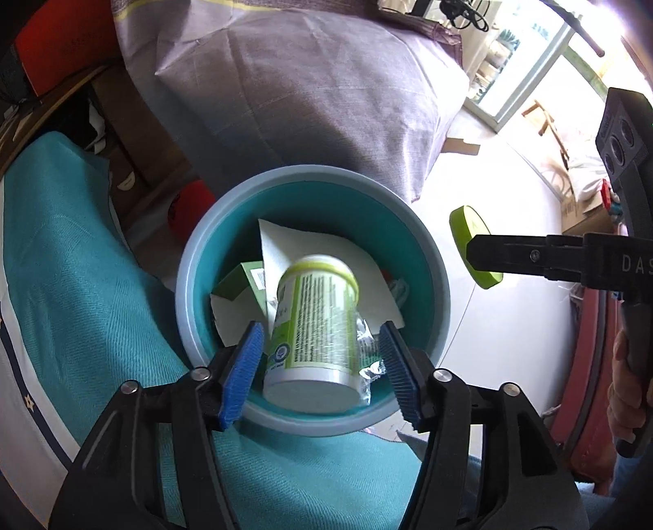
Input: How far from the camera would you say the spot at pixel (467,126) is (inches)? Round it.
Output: 41
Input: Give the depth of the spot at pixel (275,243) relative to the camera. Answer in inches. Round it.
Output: 9
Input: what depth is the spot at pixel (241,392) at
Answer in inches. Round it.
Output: 3
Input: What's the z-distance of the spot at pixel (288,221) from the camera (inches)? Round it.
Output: 11
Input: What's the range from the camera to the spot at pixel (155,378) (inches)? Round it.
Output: 4
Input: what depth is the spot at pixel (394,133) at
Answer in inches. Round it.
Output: 9
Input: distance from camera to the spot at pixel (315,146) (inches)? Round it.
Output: 9
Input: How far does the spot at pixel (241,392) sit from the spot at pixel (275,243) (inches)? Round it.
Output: 7
